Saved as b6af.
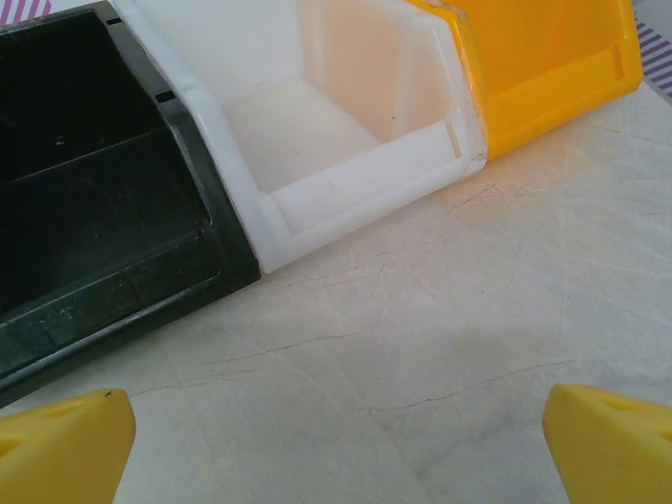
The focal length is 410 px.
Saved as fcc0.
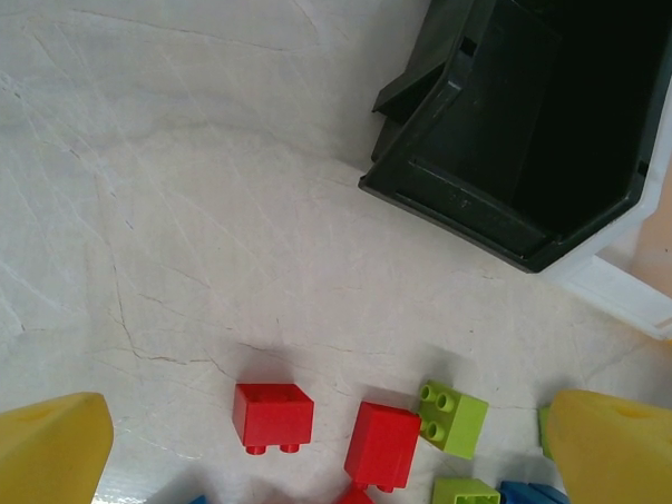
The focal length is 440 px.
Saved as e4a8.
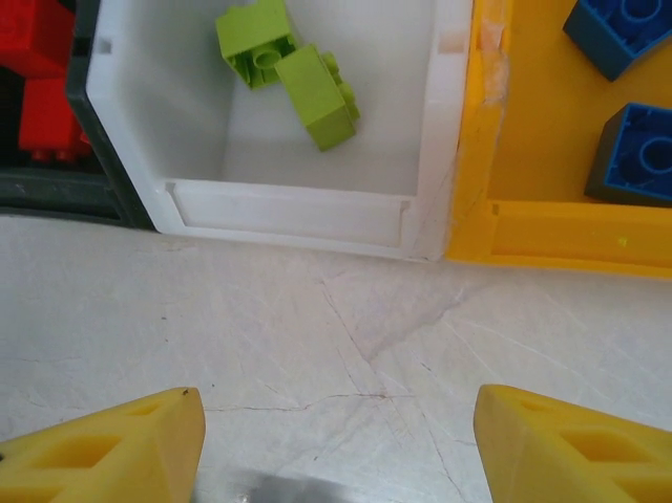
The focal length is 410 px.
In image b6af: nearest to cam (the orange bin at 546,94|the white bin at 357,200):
The white bin
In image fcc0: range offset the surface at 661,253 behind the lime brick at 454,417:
80 mm
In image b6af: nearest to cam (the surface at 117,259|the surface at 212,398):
The surface at 212,398
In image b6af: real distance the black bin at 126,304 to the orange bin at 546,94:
221 mm
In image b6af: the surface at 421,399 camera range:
156 mm
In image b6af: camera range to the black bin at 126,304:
151 mm
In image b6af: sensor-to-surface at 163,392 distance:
164 mm
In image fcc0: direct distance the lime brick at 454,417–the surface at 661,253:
203 mm
